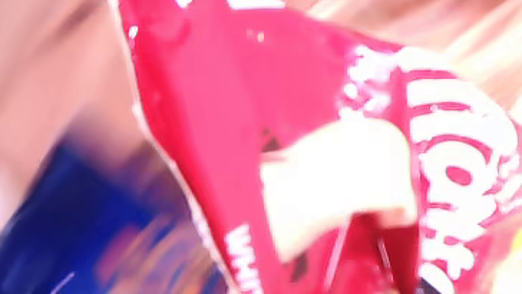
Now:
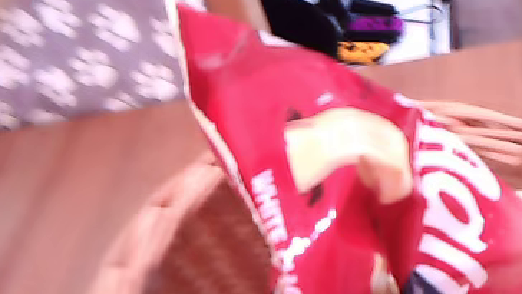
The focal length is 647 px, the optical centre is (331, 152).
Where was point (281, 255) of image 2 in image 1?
moved
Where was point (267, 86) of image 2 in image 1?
moved
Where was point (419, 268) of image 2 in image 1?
moved
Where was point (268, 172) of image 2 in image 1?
moved
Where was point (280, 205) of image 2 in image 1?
moved
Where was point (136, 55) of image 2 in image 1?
out of view
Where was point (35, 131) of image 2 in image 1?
out of view
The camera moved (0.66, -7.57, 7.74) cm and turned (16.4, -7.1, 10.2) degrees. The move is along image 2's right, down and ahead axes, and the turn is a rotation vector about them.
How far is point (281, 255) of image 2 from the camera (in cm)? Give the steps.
Same point in image 1: it moved, so can't triangulate
Depth by eye ≈ 9.9 cm
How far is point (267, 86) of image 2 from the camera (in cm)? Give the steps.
Same point in image 1: it moved, so can't triangulate
Depth by eye ≈ 11.5 cm
